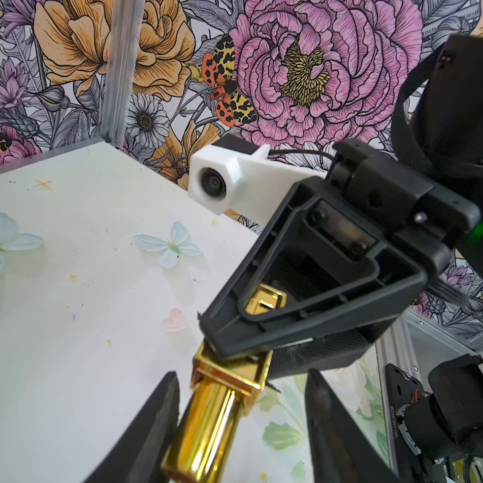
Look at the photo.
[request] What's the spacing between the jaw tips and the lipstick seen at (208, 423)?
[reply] 2.0 cm
